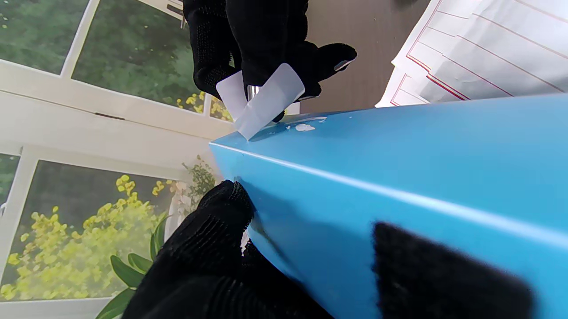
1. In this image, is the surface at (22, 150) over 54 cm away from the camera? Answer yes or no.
no
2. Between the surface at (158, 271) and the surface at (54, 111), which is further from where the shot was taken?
the surface at (54, 111)
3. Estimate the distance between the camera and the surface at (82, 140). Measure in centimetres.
35.4 cm
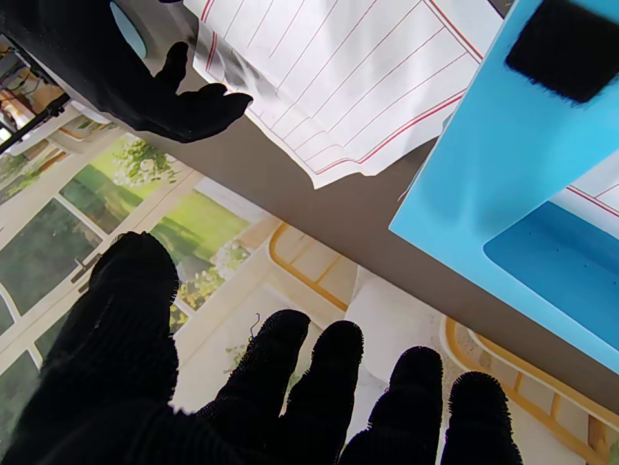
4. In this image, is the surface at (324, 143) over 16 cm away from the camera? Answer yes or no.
yes
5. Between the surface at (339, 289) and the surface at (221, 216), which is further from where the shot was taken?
the surface at (221, 216)
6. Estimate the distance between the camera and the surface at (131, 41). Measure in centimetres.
39.5 cm
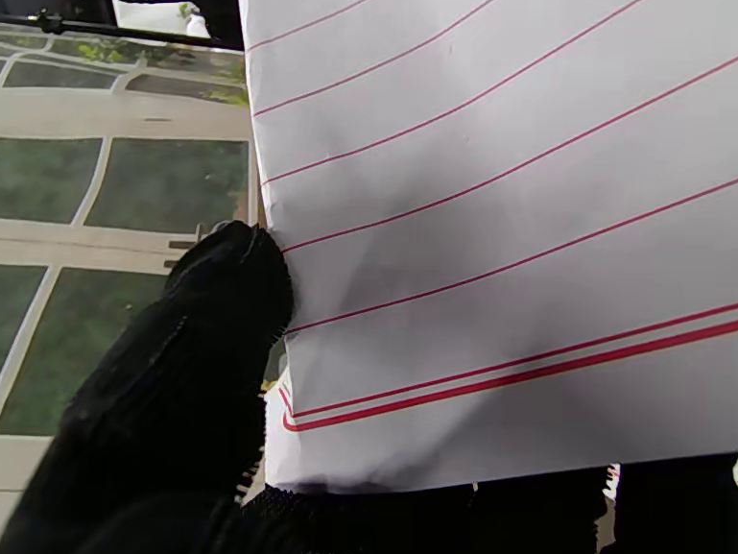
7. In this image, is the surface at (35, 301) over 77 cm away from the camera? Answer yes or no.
no
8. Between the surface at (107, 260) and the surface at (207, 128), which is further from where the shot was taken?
the surface at (207, 128)
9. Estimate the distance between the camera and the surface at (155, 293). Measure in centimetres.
55.1 cm
